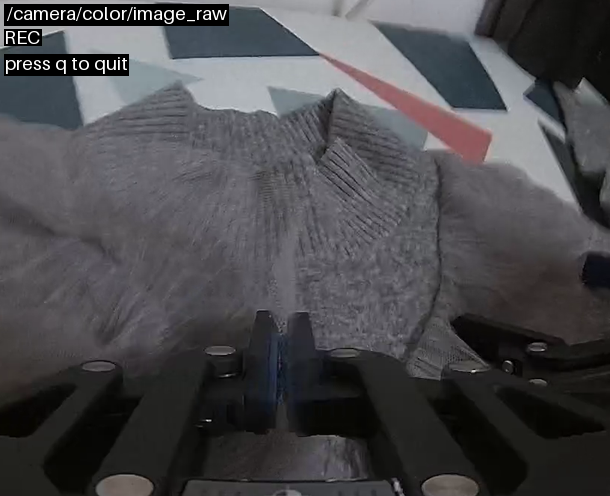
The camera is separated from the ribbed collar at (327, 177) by 26 centimeters.
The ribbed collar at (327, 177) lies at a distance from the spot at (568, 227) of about 15 centimeters.
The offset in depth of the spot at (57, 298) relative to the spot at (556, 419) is 9 centimeters.
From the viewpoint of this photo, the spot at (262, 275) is 21 centimeters away.
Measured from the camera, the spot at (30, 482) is 6 centimeters away.
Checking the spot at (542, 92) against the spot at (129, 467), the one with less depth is the spot at (129, 467).
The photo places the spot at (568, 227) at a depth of 30 centimeters.
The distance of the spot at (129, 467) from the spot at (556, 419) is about 7 centimeters.
